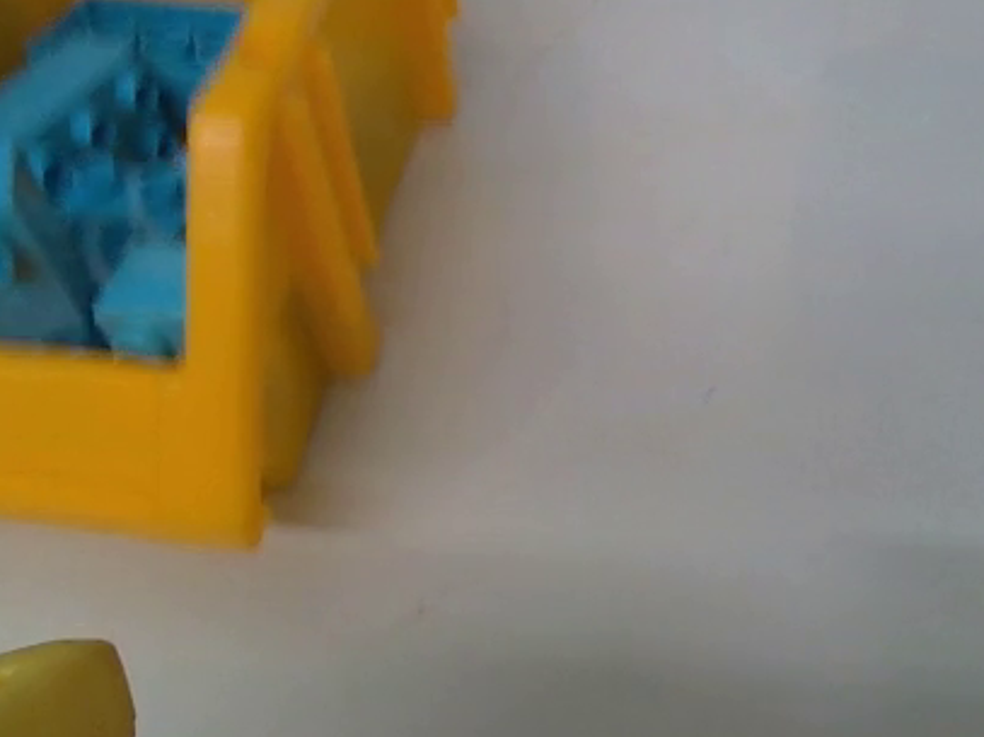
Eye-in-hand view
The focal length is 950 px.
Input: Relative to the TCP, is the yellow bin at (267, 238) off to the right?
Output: no
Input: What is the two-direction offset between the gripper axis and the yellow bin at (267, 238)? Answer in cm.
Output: 5.2 centimetres left and 2.2 centimetres up
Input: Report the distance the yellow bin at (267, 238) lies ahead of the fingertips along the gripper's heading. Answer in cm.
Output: 7.0 centimetres
